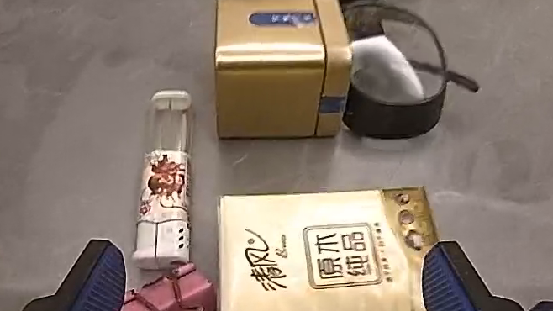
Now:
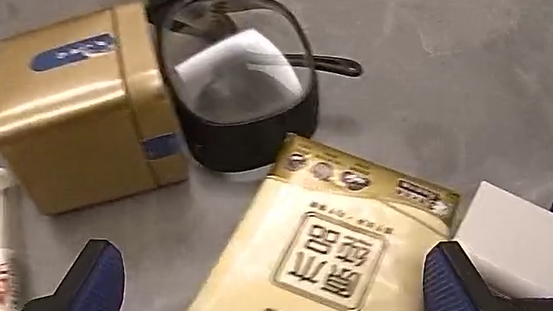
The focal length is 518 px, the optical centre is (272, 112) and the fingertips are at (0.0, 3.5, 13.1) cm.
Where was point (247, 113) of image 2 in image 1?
[387, 97]
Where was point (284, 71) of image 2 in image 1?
[409, 75]
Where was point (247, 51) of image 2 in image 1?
[383, 52]
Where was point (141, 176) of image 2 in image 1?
[307, 124]
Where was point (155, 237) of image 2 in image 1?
[304, 173]
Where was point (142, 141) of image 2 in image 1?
[321, 96]
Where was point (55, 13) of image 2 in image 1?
out of view
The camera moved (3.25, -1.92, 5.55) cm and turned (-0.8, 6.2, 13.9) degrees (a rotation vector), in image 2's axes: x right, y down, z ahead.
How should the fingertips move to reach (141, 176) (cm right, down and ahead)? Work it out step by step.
Same point in image 1: (307, 124)
Lens distortion: small
Without the rotation = (307, 124) rotated by (0.8, -6.2, -13.9) degrees = (252, 115)
Shift in x = 252 - 141 = 111 px
Pixels from centre = 252 - 272 = -20 px
Depth = (focal length * move right - pixels from centre * move ahead) / shift = (518 * 3.25 - (-20) * 5.55) / 111 = (1683.5 - (-111)) / 111 = 1794.5 / 111 = 16.2 cm
Right of the camera = (x - centre x) * depth / focal length = (141 - 272) * 16.2 / 518 = -4.1 cm
Down from the camera = (y - centre y) * depth / focal length = (176 - 112) * 16.2 / 518 = 2.0 cm
From the fingertips = (right, down, depth) - fingertips = (-4.1, 2.0, 16.2) - (0.0, 3.5, 13.1) = (-4.1, -1.5, 3.1) cm
Between the fingers? no
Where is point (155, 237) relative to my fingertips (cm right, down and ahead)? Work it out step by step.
Same point in image 1: (304, 173)
Lens distortion: small
Without the rotation = (304, 173) rotated by (0.8, -6.2, -13.9) degrees = (261, 163)
Shift in x = 261 - 155 = 106 px
Pixels from centre = 261 - 272 = -11 px
Depth = (focal length * move right - pixels from centre * move ahead) / shift = (518 * 3.25 - (-11) * 5.55) / 106 = (1683.5 - (-61.05)) / 106 = 1744.55 / 106 = 16.5 cm
Right of the camera ~ -3.8 cm
Down from the camera ~ 4.1 cm
From the fingertips = (right, down, depth) - fingertips = (-3.8, 4.1, 16.5) - (0.0, 3.5, 13.1) = (-3.8, 0.6, 3.4) cm
Between the fingers? no
